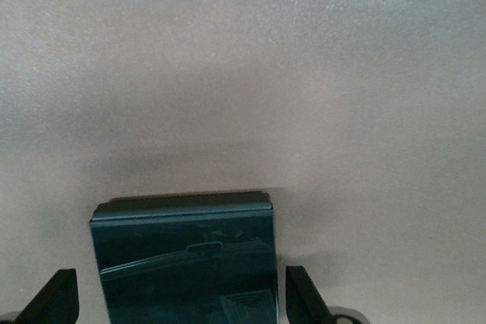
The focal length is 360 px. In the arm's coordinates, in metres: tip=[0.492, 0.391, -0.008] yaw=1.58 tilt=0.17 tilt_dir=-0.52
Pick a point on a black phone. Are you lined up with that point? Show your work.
Black phone: at (186, 282)
Where the gripper would land: (181, 274)
Gap right in the picture ≈ 0.006 m
Gap up in the picture ≈ 0.015 m, after correcting for the viewing angle (in raw pixels, the point is below the landing spot)
Picture right, in the arm's axes = (cos(yaw), sin(yaw)) = (cos(1.58), sin(1.58)) = (-0.009, 1.000)
Picture up, in the arm's axes = (-sin(yaw), cos(yaw)) = (-1.000, -0.009)
Move = gap right × picture right + gap up × picture up = 0.006 × (-0.009, 1.000) + 0.015 × (-1.000, -0.009) = (-0.015, 0.006) m
Goal = tip + move = (0.492, 0.391) + (-0.015, 0.006) = (0.477, 0.397) m
Distance to move = √((-0.015)² + 0.006²) = 0.016 m
Lined up (within 0.02 m)? 0.016 < 0.02, so yes
